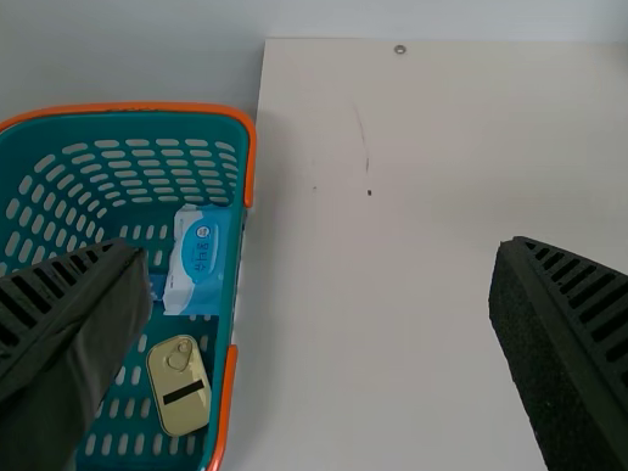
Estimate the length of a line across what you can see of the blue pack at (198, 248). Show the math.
Real size ≈ 13.2 cm
Edge pixels: (190, 315), (203, 207)
Apparent size = √((203 - 190)² + (315 - 207)²) = 109 px
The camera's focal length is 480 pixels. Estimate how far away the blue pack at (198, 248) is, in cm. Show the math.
Distance from the camera = focal length · real size / apparent size = 480 · 13.2 / 109 = 58.1 cm
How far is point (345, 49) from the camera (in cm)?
59.4
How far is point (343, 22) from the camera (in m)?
0.580
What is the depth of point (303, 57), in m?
0.587
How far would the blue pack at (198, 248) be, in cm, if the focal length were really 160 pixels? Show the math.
Distance from the camera = focal length · real size / apparent size = 160 · 13.2 / 109 = 19.4 cm
